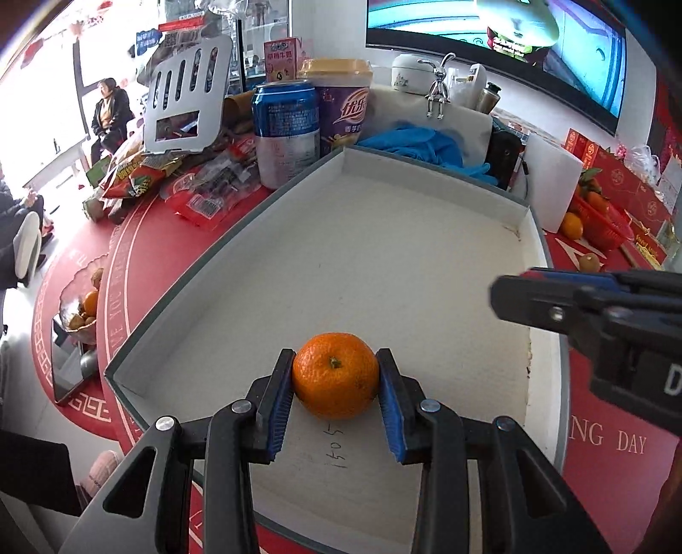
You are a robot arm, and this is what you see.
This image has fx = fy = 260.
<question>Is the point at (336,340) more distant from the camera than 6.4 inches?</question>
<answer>no</answer>
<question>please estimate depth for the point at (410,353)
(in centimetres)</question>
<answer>13.5 centimetres</answer>
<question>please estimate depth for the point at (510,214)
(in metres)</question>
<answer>0.210 metres</answer>
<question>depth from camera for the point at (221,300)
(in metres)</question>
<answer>0.156 metres</answer>
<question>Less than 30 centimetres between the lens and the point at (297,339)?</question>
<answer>yes</answer>
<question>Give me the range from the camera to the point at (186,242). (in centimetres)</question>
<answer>20.2 centimetres</answer>
